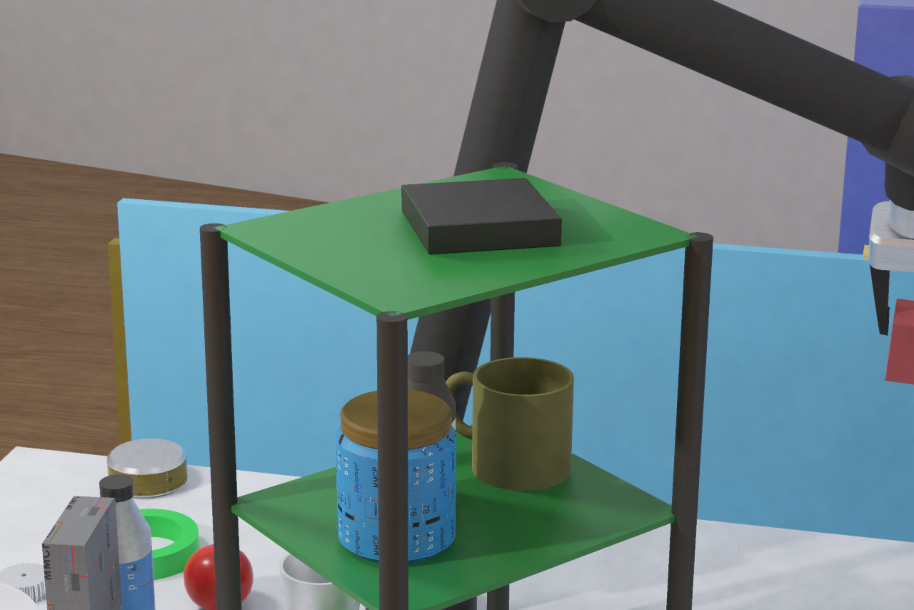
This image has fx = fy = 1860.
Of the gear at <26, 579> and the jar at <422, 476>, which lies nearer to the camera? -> Pretty sure it's the jar.
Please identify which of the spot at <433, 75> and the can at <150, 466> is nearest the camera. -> The can at <150, 466>.
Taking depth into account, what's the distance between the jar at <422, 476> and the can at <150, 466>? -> I'd say 0.70 meters.
